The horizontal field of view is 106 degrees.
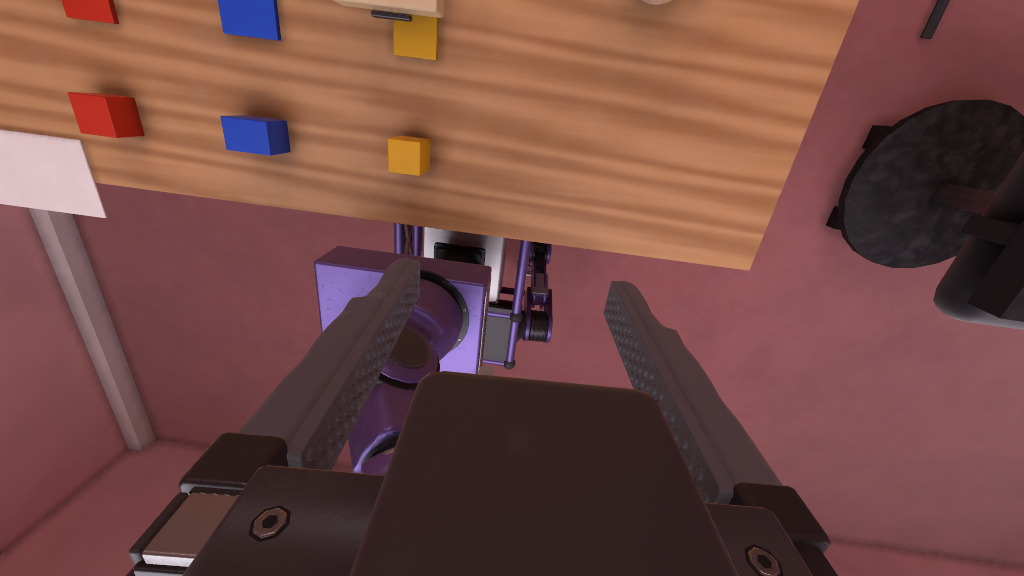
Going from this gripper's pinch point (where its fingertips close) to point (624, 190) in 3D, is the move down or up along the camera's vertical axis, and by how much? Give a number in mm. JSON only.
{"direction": "up", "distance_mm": 162}

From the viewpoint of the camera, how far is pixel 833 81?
3.908 ft

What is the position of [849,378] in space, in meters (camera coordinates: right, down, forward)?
(1.406, 0.377, 1.621)

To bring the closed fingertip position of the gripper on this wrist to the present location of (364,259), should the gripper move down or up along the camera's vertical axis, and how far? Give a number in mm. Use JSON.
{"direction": "up", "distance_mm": 46}

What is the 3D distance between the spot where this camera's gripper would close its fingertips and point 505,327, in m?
0.845

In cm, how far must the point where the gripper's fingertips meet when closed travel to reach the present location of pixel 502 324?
84.2

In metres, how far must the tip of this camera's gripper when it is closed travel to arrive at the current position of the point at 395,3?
0.505

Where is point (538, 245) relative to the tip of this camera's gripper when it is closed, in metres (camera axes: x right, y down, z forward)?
(0.080, -0.129, 1.016)

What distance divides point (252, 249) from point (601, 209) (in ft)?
4.970

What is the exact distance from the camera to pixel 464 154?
0.641m

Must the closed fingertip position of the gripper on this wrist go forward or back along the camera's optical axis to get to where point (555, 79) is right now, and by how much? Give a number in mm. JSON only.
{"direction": "forward", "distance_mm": 417}

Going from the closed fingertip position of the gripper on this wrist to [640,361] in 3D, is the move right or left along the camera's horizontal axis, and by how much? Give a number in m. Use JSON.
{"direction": "right", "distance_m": 0.040}

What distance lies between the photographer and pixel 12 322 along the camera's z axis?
1.486m

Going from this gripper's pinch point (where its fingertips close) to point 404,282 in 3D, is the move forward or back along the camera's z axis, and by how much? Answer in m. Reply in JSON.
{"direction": "back", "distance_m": 0.026}

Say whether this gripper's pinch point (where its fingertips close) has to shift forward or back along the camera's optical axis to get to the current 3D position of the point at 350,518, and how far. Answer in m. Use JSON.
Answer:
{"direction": "back", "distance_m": 0.115}

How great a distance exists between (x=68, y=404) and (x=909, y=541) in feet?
13.378

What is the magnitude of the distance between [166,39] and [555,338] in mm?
1402

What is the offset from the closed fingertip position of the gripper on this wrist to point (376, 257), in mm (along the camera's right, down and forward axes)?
(-223, -50, 470)

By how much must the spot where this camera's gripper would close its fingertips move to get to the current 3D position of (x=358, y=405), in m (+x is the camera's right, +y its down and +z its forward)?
(-0.042, 0.031, -0.065)

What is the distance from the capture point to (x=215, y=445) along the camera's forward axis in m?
0.070
